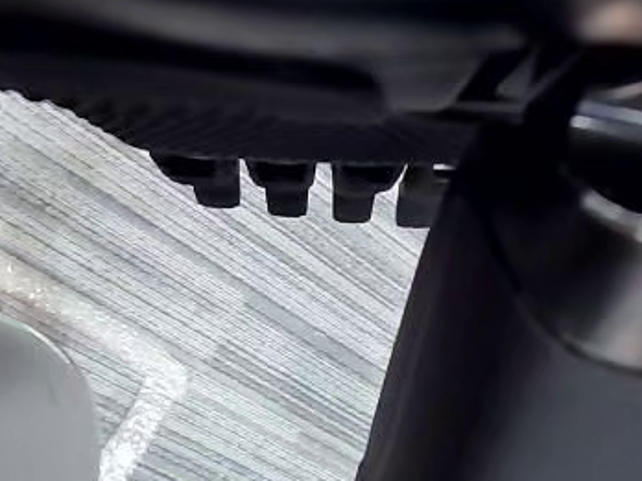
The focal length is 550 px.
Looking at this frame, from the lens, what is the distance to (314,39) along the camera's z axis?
4.6cm

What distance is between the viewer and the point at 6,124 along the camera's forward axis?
1.662 ft

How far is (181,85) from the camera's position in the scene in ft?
0.174

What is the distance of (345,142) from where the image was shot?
6.5 centimetres

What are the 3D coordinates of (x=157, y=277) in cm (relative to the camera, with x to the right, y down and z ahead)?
(-16.2, 3.7, 54.4)

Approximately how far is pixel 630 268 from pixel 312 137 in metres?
0.037

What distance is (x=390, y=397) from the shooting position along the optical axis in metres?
0.064

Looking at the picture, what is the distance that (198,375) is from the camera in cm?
54.6

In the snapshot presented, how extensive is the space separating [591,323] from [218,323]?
0.544m

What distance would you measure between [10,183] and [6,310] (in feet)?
0.370

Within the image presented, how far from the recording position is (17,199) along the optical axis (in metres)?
0.501

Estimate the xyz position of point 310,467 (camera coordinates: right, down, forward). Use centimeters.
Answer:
(-1.2, 24.8, 58.1)

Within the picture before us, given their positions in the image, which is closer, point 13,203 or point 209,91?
point 209,91

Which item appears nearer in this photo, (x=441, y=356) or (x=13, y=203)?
(x=441, y=356)

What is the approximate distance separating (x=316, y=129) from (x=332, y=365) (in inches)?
22.47

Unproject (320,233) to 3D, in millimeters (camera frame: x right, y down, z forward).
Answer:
(-2, -7, 629)

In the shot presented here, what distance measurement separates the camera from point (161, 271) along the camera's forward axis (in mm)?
547

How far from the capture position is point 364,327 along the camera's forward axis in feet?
2.084

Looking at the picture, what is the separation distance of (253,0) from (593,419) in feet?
0.139

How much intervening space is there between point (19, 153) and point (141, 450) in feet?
0.965
